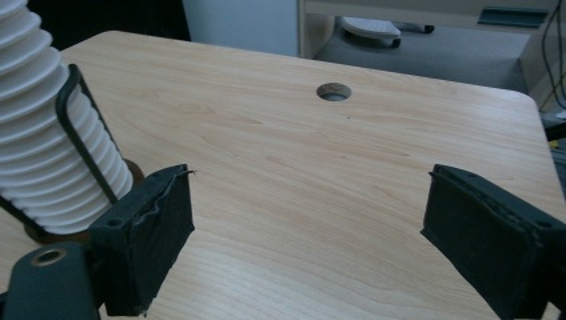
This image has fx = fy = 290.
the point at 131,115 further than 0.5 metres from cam no
